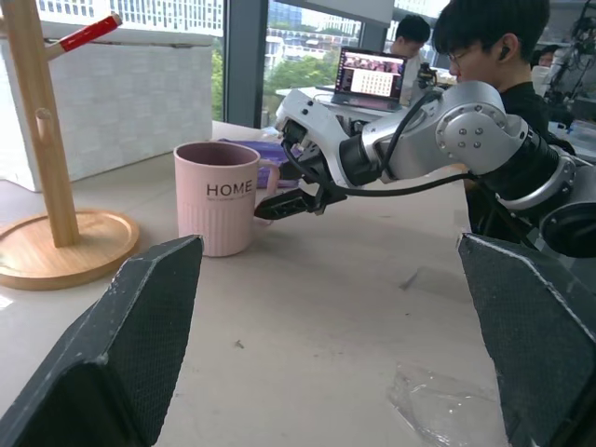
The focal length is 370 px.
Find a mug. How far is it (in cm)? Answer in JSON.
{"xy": [219, 209], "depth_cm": 30.8}
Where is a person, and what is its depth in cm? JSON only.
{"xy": [494, 56], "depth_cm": 81.2}
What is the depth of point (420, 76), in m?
1.327
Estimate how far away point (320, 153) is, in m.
0.348
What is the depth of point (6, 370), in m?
0.221
